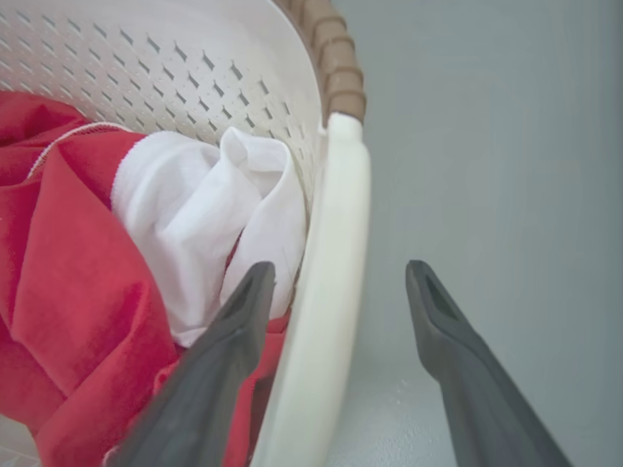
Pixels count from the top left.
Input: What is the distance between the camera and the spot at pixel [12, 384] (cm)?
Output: 15.9 cm
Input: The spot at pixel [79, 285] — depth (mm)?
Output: 141 mm
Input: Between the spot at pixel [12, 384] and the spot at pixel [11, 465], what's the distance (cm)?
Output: 5.5 cm
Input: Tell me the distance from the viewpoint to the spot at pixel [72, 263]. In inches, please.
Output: 5.6 in
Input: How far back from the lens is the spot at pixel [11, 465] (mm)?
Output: 175 mm
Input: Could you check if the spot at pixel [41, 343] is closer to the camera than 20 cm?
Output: yes
